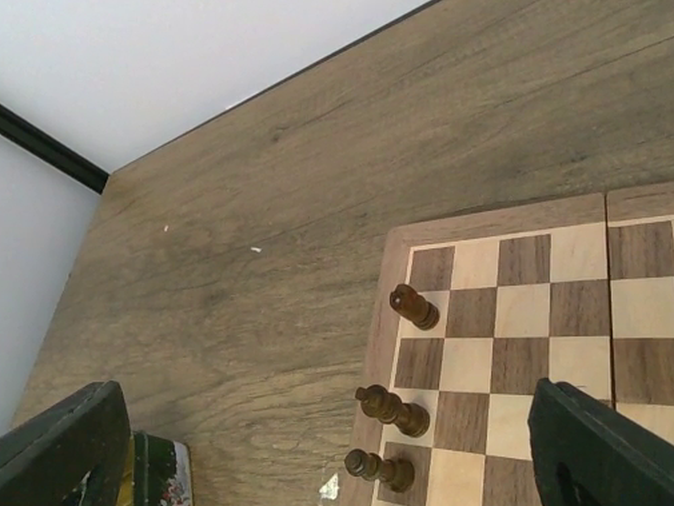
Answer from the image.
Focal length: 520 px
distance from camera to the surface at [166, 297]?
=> Somewhere near 55.8 centimetres.
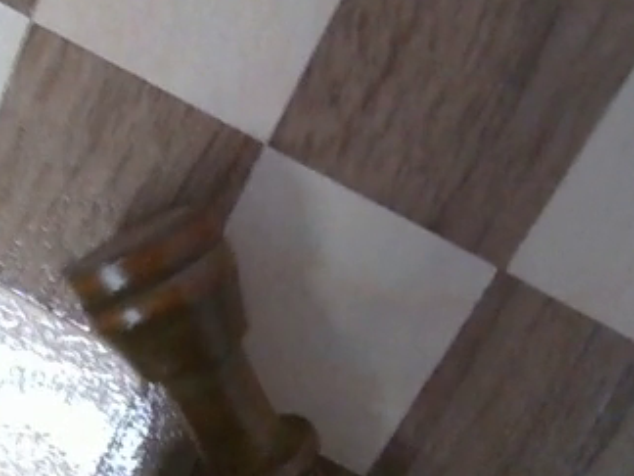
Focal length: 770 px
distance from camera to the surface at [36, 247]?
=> Somewhere near 9.0 centimetres.
